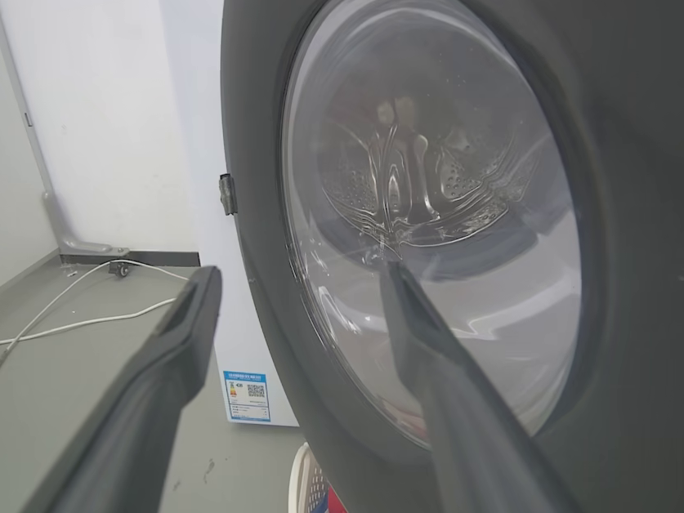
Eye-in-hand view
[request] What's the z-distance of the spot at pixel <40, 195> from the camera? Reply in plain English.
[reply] Roughly 42.7 inches from the viewpoint.
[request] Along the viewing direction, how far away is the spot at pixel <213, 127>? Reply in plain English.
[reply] Maybe 17.2 inches.
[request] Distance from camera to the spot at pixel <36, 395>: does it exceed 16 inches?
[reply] yes
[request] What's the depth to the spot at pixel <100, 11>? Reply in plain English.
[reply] Depth: 34.9 inches.
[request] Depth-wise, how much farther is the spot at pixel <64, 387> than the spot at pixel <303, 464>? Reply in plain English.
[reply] That's about 11.9 inches.
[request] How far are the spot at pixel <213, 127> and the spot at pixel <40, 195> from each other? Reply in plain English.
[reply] Somewhere around 38.3 inches.
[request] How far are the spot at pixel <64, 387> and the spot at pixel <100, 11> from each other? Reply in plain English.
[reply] Roughly 33.9 inches in a straight line.
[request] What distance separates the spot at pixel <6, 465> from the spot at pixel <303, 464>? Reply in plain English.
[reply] roughly 21.5 inches
